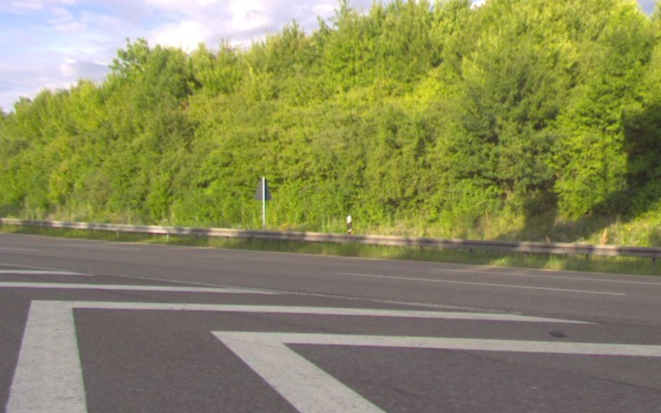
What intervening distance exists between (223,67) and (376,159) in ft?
91.6

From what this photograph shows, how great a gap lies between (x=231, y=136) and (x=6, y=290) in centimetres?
2596

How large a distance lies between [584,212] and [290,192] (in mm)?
14360

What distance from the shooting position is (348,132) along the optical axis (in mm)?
33737

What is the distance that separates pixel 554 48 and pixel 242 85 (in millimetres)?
25399

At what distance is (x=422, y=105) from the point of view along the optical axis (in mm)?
39460

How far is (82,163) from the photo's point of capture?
50548 mm

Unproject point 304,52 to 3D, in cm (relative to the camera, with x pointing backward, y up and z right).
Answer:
(-5463, 1162, -193)

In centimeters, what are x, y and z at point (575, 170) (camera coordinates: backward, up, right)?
(-2679, 141, 974)

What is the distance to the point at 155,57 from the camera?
5565 cm

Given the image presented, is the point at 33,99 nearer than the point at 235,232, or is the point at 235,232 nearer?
the point at 235,232

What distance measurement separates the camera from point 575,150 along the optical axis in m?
26.6

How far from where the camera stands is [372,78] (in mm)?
43838

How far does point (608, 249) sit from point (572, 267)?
45.4 inches

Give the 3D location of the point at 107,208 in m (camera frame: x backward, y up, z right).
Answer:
(-44.81, -0.08, -13.43)

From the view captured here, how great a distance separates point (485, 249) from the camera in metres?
22.3

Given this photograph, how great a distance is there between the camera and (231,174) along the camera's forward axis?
36.9m

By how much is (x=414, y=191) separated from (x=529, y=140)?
5652 mm

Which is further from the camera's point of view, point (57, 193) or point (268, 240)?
point (57, 193)

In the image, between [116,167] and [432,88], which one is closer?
[432,88]

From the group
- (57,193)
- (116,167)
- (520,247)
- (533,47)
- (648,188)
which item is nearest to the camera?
(520,247)

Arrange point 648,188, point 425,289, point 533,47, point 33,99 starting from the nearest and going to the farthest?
point 425,289, point 648,188, point 533,47, point 33,99

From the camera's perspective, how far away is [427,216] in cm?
3003
